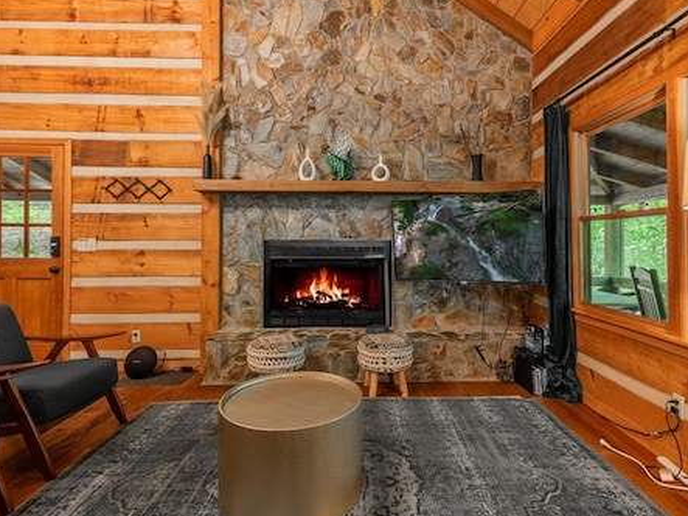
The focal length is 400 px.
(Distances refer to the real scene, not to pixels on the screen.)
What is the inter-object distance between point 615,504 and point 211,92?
383cm

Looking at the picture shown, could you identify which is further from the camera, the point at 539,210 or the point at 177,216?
the point at 177,216

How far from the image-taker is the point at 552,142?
294cm

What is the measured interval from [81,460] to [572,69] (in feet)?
13.0

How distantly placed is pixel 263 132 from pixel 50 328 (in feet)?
8.42

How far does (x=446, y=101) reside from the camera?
3556 mm

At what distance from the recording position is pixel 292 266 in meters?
3.57

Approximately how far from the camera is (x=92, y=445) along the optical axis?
95.1 inches

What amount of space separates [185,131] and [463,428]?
10.9 ft

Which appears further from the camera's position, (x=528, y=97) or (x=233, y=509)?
(x=528, y=97)

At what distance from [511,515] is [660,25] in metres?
2.51

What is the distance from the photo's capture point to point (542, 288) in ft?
10.7

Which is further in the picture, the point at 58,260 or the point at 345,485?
the point at 58,260

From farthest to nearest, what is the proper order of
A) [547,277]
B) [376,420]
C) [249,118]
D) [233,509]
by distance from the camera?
[249,118]
[547,277]
[376,420]
[233,509]

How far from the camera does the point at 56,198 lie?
12.3 feet

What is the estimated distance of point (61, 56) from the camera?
371 cm

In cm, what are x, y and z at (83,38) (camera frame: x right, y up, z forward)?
(-236, 201, 370)

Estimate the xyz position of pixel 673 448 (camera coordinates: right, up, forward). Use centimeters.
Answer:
(169, -97, 201)

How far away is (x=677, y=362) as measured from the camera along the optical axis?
1.98 meters

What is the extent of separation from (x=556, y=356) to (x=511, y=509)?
5.03ft

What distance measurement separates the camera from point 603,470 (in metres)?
1.93

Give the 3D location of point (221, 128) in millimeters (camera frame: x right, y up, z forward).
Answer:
(-1083, 1169, 3599)

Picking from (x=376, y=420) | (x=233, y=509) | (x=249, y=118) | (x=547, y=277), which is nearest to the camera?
(x=233, y=509)
